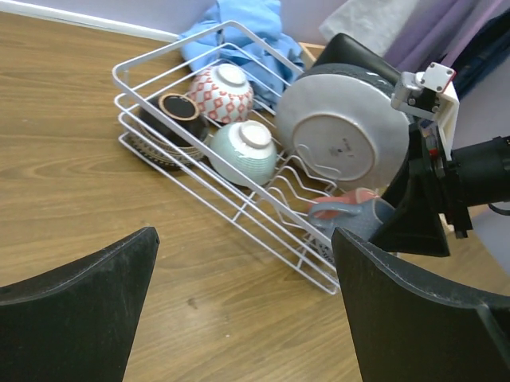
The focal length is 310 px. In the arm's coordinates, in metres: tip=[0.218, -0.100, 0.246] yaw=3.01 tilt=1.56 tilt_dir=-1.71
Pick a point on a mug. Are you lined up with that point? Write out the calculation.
Mug: pixel (363, 218)
Where the gripper would land if lowered straight down: (151, 345)
Error right in the image ≈ 0.182 m
Error up in the image ≈ 0.121 m
Image right, in the arm's axes = (cos(yaw), sin(yaw)) = (cos(3.01), sin(3.01)) = (-0.991, 0.131)
Image up, in the arm's axes = (-sin(yaw), cos(yaw)) = (-0.131, -0.991)
Move = error right × image right + error up × image up = 0.182 × (-0.991, 0.131) + 0.121 × (-0.131, -0.991) = (-0.196, -0.096) m
Target = tip + move = (0.218, -0.100) + (-0.196, -0.096) = (0.022, -0.196) m
Distance to move = √((-0.196)² + (-0.096)²) = 0.218 m
Lined up (within 0.02 m)? 0.218 ≥ 0.02, so no
